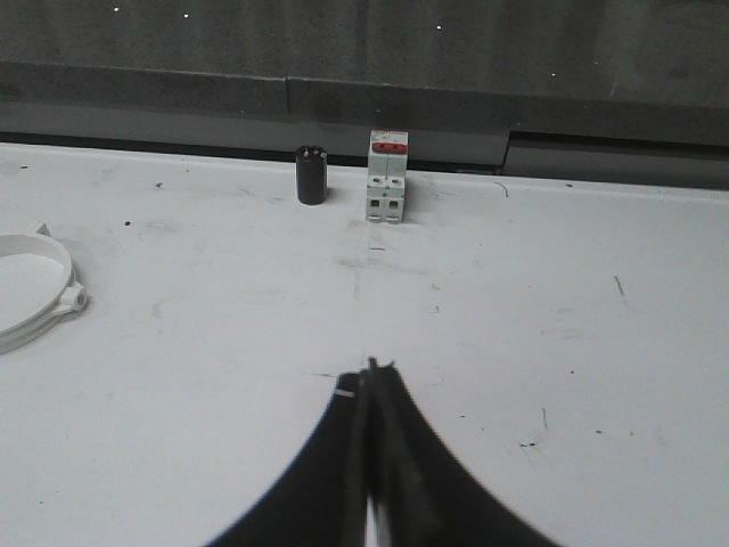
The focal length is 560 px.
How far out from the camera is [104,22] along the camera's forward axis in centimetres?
63.3

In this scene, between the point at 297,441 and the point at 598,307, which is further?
the point at 598,307

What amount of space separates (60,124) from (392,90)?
357 mm

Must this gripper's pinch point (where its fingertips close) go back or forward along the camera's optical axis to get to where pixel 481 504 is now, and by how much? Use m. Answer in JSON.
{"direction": "back", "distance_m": 0.048}

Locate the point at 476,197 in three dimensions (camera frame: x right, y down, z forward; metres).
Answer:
(0.118, -0.064, 0.570)

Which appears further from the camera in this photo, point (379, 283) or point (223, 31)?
point (223, 31)

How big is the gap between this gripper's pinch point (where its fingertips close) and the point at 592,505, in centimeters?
28.3

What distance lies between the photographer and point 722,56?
61.3 cm

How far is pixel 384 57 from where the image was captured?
58.6 cm

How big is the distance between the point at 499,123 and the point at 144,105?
35.5 cm

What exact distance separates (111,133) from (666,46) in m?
0.62

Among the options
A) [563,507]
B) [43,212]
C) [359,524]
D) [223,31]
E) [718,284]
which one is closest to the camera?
[359,524]

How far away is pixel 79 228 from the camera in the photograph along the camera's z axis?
51.6 cm

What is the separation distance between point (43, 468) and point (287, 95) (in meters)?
0.37

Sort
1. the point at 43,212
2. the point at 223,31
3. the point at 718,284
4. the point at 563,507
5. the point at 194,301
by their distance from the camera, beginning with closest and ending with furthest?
the point at 563,507 < the point at 194,301 < the point at 718,284 < the point at 43,212 < the point at 223,31

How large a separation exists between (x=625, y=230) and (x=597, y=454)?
25.1cm

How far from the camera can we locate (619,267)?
0.50 metres

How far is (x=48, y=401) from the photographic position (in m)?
0.38

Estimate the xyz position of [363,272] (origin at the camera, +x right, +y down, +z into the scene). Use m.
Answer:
(0.003, 0.011, 0.483)

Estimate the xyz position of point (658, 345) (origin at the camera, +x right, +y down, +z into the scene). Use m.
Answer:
(0.227, 0.065, 0.432)

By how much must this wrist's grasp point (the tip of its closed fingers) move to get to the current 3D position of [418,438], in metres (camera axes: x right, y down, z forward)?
(0.006, -0.005, -0.032)

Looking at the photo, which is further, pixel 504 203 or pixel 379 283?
pixel 504 203

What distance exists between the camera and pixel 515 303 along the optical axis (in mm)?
459

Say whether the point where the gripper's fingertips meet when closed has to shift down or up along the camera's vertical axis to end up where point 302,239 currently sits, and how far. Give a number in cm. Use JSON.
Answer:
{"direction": "up", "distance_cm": 5.1}

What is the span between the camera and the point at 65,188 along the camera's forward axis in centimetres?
55.8

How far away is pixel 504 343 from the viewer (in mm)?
428

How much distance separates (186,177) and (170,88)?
87 mm
